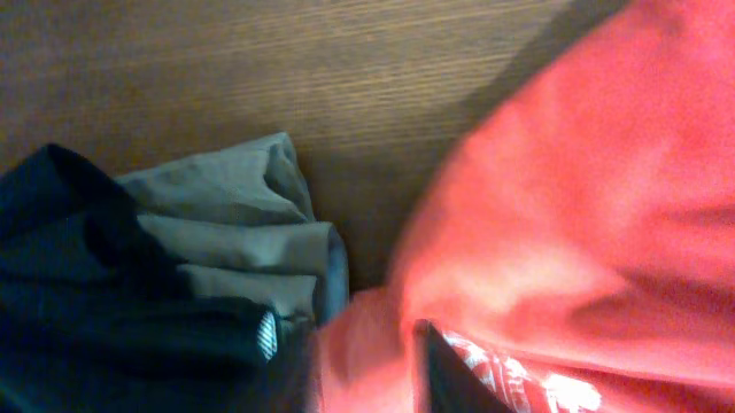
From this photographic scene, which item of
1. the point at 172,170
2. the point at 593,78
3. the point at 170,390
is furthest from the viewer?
the point at 172,170

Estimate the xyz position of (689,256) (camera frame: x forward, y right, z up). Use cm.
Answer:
(14.4, 12.5, -1.9)

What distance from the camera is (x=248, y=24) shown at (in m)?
0.18

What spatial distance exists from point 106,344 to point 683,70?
23.8cm

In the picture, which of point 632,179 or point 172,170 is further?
point 172,170

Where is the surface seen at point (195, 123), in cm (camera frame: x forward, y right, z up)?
(19.1, -8.9, 4.3)

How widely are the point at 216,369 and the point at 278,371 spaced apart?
7.6cm

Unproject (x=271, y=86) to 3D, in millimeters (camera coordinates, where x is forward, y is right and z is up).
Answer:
(182, -48, 59)

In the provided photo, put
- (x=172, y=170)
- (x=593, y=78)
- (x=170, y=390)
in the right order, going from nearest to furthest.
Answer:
(x=170, y=390), (x=593, y=78), (x=172, y=170)

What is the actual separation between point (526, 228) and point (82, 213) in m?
0.18

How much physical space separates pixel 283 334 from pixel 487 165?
0.11 m

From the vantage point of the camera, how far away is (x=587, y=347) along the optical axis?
0.488 feet

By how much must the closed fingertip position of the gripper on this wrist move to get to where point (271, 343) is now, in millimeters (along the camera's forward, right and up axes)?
(39, -34, -16)

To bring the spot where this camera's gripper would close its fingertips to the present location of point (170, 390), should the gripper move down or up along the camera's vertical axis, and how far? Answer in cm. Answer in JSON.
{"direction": "down", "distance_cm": 3.0}

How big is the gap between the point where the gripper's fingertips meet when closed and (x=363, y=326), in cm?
6.9

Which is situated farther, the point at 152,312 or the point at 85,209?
the point at 85,209

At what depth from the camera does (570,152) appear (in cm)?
15.0

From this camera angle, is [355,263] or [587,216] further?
[355,263]

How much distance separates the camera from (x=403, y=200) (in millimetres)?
175

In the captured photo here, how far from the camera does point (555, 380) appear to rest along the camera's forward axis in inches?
6.02

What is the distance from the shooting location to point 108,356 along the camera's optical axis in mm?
133

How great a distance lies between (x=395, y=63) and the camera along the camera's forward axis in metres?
0.17

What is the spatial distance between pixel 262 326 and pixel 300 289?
2.2cm

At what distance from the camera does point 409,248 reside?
157 mm

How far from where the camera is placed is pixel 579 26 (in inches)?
6.17

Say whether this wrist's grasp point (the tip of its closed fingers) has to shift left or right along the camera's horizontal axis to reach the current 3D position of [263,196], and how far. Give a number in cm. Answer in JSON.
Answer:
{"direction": "left", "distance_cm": 4.5}

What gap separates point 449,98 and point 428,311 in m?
0.09
